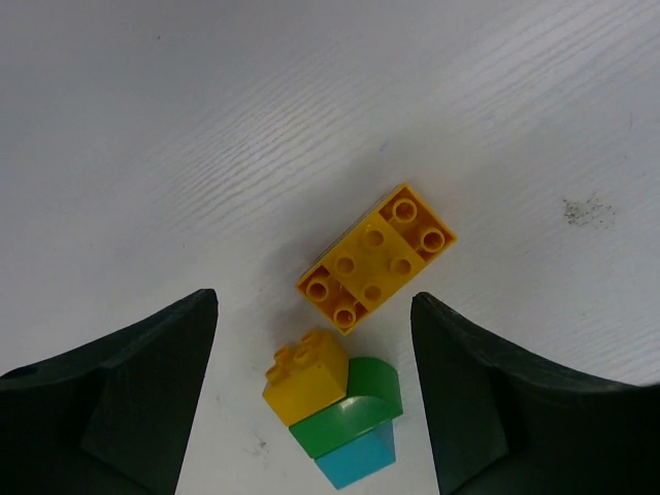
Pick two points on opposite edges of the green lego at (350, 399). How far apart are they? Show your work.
Real span ≈ 5.5 cm
Endpoints: (290, 431), (397, 375)
Span in pixels = √((397 - 290)² + (431 - 375)²) = 121 px
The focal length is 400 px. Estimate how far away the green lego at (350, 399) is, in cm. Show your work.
Distance from the camera = focal length · real span / span in pixels = 400 · 5.5 / 121 = 18.2 cm
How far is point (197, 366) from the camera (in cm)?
13.0
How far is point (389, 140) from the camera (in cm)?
16.9
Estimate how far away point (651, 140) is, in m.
0.159
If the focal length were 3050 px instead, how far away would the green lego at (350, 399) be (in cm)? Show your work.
Distance from the camera = focal length · real span / span in pixels = 3050 · 5.5 / 121 = 138.6 cm
